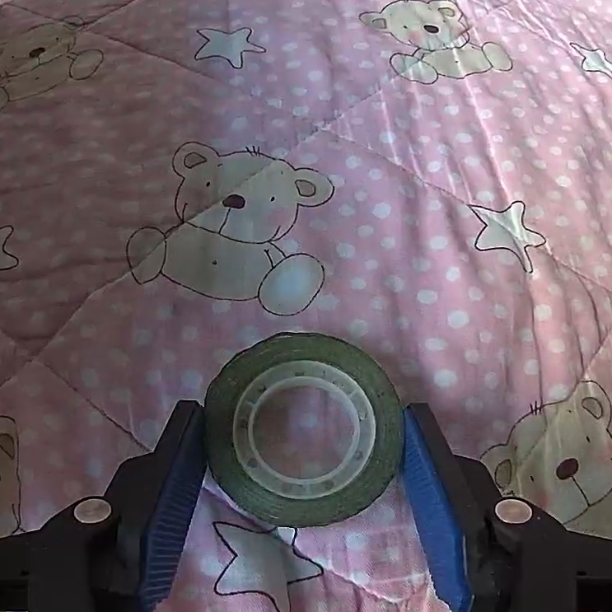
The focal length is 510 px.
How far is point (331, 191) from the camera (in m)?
0.161
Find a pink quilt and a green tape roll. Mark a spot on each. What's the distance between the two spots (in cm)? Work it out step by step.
Pink quilt: at (405, 72), depth ≈ 18.8 cm
Green tape roll: at (318, 362), depth ≈ 12.2 cm
Gap across the image ≈ 11.1 cm
Depth gap = 18.8 − 12.2 = 6.6 cm
Distance = √(gap across the image² + depth gap²) = √(11.1² + 6.6²) = 12.9 cm
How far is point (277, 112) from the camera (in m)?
0.175
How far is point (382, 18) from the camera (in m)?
0.203
